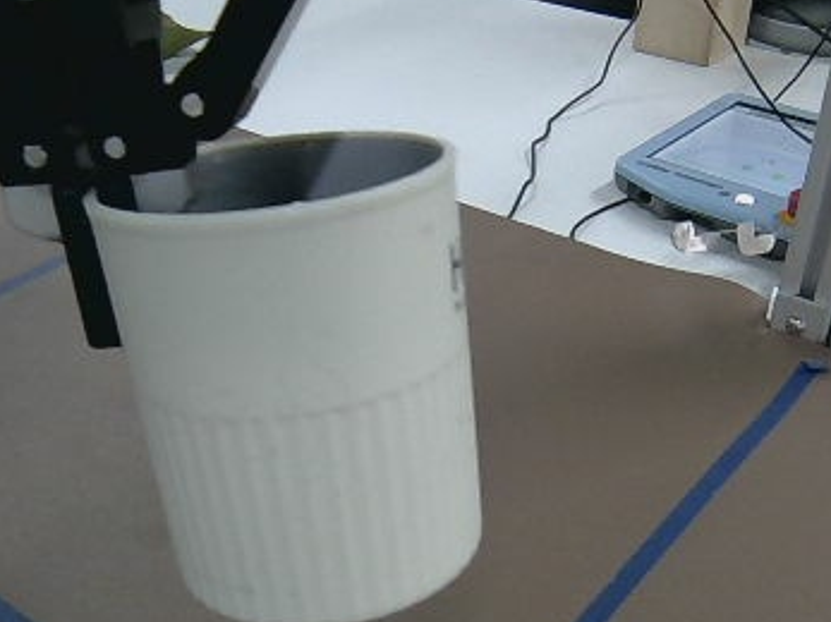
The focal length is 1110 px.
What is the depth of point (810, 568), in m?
0.45
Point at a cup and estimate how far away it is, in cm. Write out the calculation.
Position in the image: (365, 417)
Edge pixels: (136, 395), (470, 368)
Apparent size = √((470 - 136)² + (395 - 368)²) = 335 px
Physical size ≈ 8.4 cm
Depth = focal length · physical size / apparent size = 1110 · 8.4 / 335 = 27.8 cm
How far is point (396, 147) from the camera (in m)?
0.28
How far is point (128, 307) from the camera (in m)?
0.26
